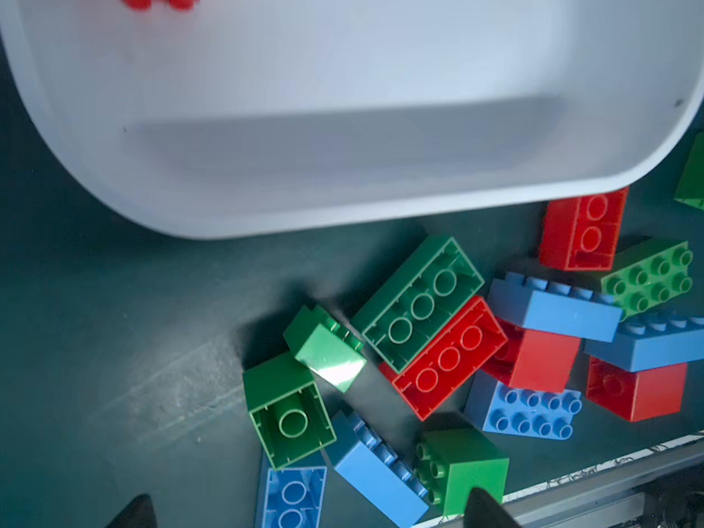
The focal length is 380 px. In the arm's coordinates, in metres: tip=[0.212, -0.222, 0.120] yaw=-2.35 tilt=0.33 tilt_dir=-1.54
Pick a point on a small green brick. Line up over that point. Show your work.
Small green brick: at (324, 346)
Spot straight below the gripper: (255, 342)
Offset right in the image ≈ 0.028 m
Offset up in the image ≈ 0.007 m
Image right, in the arm's axes = (cos(yaw), sin(yaw)) = (cos(-2.35), sin(-2.35)) = (-0.703, -0.711)
Image up, in the arm's axes = (-sin(yaw), cos(yaw)) = (0.711, -0.703)
Move = offset right × image right + offset up × image up = 0.028 × (-0.703, -0.711) + 0.007 × (0.711, -0.703) = (-0.015, -0.025) m
Target = tip + move = (0.212, -0.222) + (-0.015, -0.025) = (0.197, -0.247) m
Length of the move = √((-0.015)² + (-0.025)²) = 0.029 m
Already lined up (within 0.02 m)? 0.029 ≥ 0.02, so no
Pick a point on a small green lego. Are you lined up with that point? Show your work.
Small green lego: at (648, 278)
Spot straight below the gripper: (255, 342)
Offset right in the image ≈ 0.226 m
Offset up in the image ≈ 0.025 m
Image right, in the arm's axes = (cos(yaw), sin(yaw)) = (cos(-2.35), sin(-2.35)) = (-0.703, -0.711)
Image up, in the arm's axes = (-sin(yaw), cos(yaw)) = (0.711, -0.703)
Move = offset right × image right + offset up × image up = 0.226 × (-0.703, -0.711) + 0.025 × (0.711, -0.703) = (-0.141, -0.178) m
Target = tip + move = (0.212, -0.222) + (-0.141, -0.178) = (0.071, -0.400) m
Length of the move = √((-0.141)² + (-0.178)²) = 0.227 m
Lined up (within 0.02 m)? 0.227 ≥ 0.02, so no
